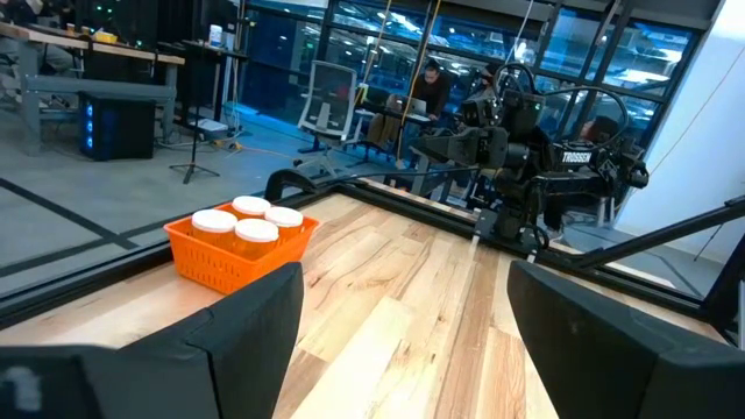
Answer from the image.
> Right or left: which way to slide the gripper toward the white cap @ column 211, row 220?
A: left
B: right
A
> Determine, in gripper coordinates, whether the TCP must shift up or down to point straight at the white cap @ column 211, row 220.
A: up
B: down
B
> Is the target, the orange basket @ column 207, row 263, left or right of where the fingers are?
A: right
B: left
B
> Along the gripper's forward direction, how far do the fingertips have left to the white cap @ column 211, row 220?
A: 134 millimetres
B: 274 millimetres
B
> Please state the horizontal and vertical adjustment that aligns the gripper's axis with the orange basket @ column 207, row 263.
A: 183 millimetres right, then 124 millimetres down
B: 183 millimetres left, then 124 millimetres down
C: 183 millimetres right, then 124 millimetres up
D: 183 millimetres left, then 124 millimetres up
B
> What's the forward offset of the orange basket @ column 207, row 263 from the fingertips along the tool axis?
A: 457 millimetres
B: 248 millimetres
B
